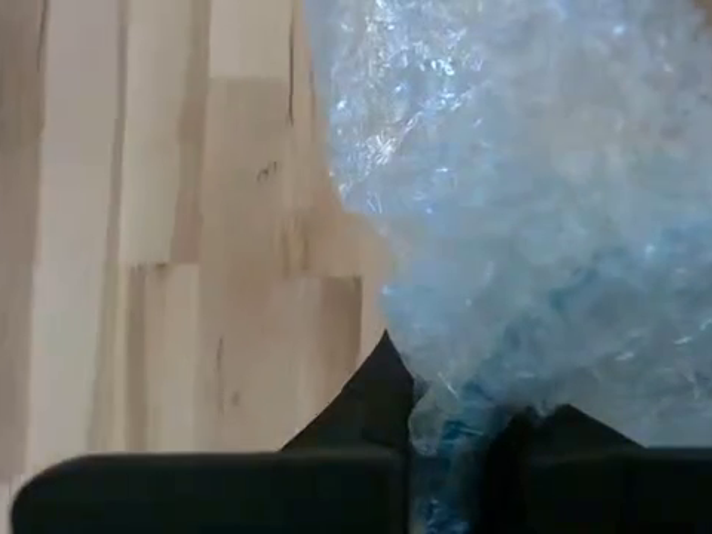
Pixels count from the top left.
How far back from the lens is the surface at 76,67? (in centimetres)
26.5
How far back from the lens is the surface at 371,291? (in centimetres)
25.5
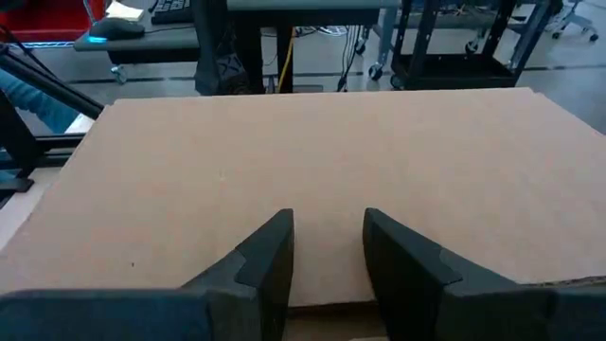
How far back from the lens is the surface at 151,85? (in centimetres)
185.8
How far back from the lens is the surface at 140,278? (in centimetres)
9.5
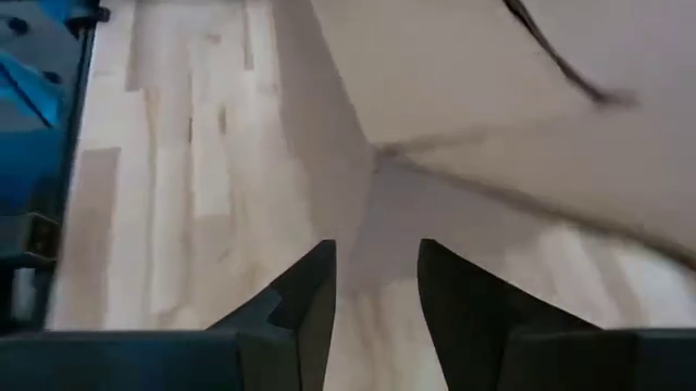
How far back from the lens is the surface at 261,227? (in centimetres)
40.9
How far back from the lens is the surface at 427,231? (in centimetres)
42.2
